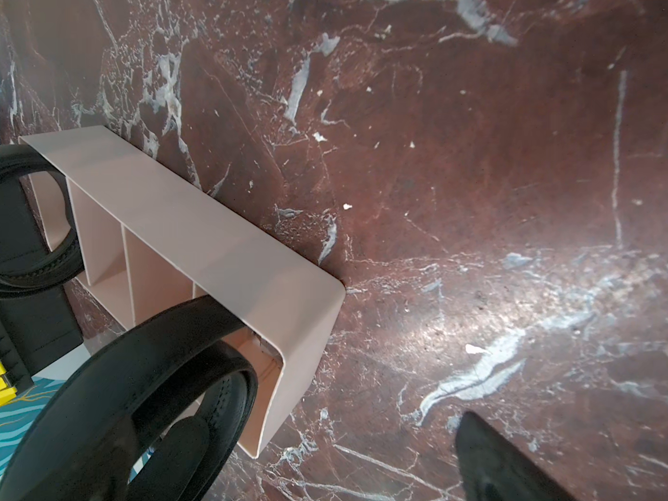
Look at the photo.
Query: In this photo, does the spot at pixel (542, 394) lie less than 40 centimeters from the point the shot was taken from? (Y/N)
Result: Y.
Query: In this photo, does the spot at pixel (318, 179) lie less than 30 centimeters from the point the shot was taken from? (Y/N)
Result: Y.
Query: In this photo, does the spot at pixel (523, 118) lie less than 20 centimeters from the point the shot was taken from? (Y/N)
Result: Y.
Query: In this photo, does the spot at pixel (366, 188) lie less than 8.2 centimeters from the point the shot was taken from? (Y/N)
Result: N.
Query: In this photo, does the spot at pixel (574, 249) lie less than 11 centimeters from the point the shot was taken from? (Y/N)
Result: N.
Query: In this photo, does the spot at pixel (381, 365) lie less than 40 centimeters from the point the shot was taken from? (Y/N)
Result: Y.
